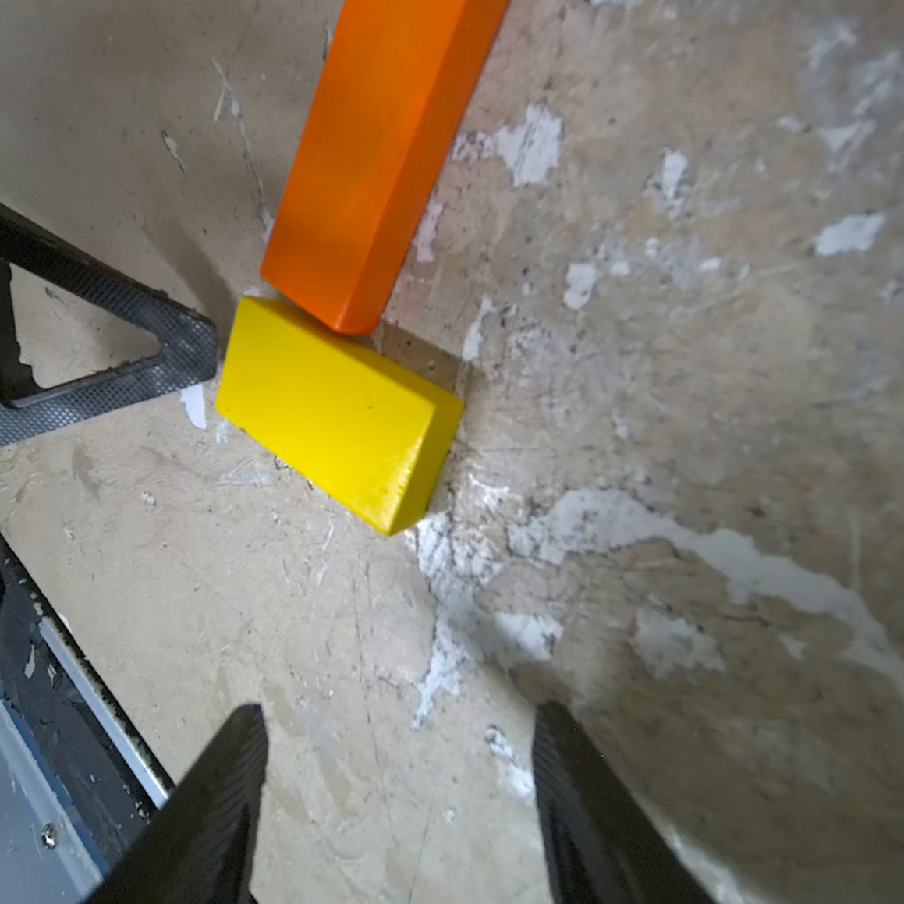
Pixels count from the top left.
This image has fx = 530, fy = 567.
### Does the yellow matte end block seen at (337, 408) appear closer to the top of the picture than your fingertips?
yes

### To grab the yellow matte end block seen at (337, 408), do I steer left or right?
left

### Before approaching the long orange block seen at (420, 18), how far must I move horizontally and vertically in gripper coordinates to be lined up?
0.4cm to the right; 10.9cm up

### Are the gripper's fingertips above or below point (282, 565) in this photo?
below

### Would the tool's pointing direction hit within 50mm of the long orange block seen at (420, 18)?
no

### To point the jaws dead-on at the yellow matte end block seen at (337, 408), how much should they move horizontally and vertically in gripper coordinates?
1.3cm to the left; 4.1cm up

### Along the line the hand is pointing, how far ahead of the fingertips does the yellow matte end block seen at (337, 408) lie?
4.3cm

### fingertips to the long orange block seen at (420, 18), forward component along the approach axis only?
5.7cm

